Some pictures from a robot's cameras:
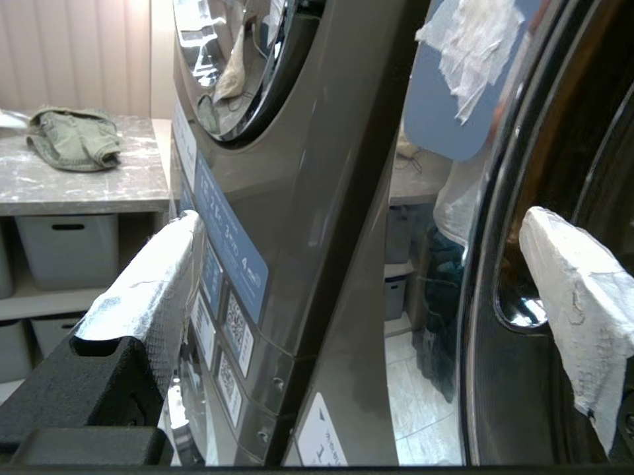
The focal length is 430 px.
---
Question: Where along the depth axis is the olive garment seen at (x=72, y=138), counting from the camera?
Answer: 120.8 cm

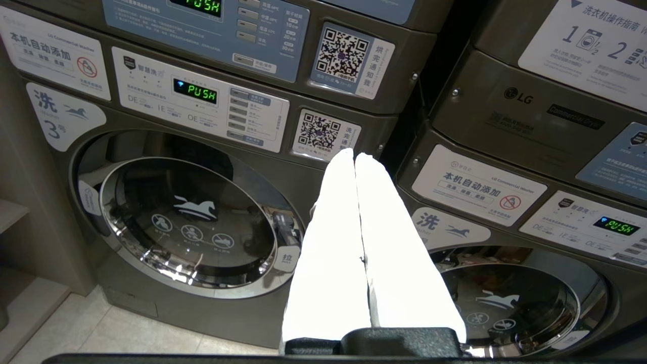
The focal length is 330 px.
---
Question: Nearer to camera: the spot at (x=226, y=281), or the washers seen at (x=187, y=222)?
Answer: the washers seen at (x=187, y=222)

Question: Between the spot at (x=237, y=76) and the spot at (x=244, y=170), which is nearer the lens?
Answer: the spot at (x=237, y=76)

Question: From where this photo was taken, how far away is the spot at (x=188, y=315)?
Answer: 108.0 cm

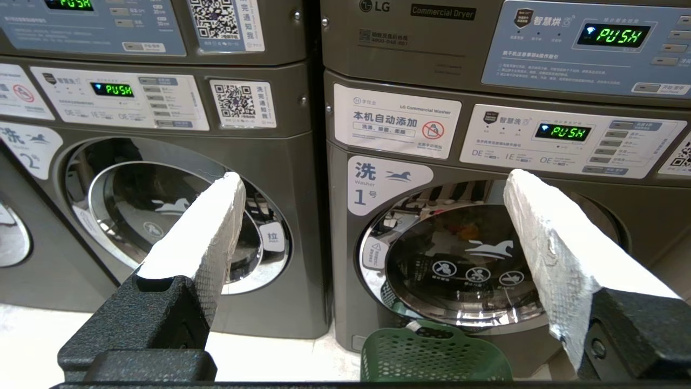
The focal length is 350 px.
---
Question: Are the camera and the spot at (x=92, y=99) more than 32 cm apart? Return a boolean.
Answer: true

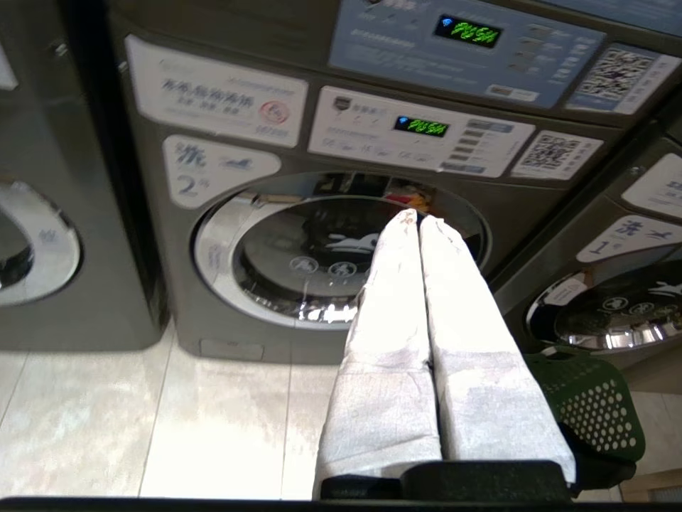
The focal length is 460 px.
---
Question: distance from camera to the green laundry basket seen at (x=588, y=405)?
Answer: 130.4 cm

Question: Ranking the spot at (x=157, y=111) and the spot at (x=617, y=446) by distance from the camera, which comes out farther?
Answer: the spot at (x=617, y=446)

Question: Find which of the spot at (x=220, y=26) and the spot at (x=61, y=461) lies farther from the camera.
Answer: the spot at (x=61, y=461)

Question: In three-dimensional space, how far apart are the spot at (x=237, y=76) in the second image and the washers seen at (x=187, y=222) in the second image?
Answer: 42.0 cm

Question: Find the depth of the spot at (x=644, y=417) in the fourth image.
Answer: 154.3 cm

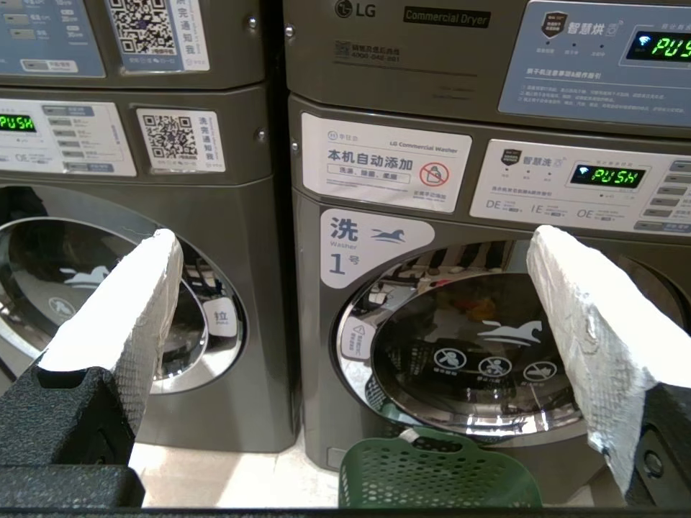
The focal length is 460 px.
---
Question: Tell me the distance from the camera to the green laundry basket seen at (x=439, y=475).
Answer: 95.2 cm

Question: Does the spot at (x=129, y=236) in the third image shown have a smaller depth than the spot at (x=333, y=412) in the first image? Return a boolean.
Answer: false

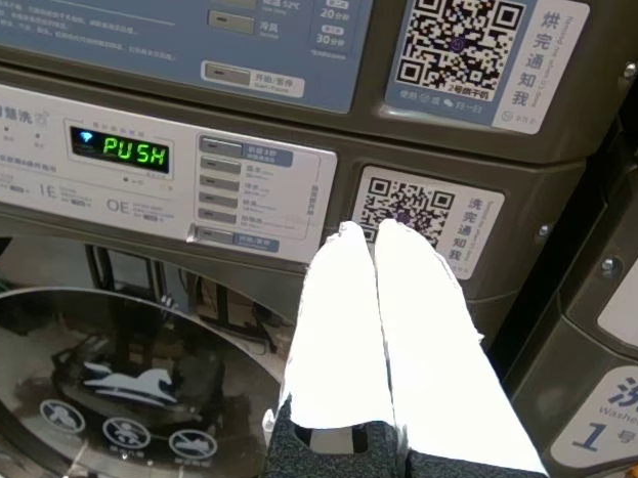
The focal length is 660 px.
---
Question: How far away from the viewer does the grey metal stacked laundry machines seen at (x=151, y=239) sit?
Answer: 52.4 cm

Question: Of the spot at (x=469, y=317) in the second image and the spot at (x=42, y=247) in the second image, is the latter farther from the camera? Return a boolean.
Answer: true

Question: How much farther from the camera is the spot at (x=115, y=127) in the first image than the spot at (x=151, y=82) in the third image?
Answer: 84.3 cm

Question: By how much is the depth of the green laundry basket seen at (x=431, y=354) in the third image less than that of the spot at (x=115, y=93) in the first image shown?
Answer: 49.7 cm

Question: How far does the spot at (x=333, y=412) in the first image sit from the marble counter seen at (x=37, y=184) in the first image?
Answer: 107.5 cm

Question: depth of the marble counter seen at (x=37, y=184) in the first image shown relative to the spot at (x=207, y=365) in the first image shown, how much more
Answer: 33.0 cm

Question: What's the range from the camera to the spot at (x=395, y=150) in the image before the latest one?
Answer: 53.7 cm

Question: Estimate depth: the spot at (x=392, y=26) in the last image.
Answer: 39.2 cm

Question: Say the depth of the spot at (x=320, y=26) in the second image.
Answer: 43.8 cm

